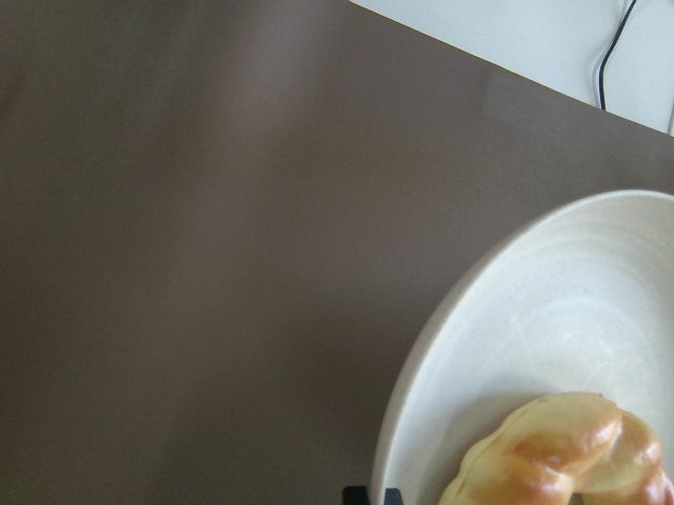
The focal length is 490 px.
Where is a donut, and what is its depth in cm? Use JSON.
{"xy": [567, 444], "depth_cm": 16.8}
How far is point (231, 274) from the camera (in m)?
0.265
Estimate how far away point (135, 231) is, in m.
0.257
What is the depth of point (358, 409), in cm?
26.9
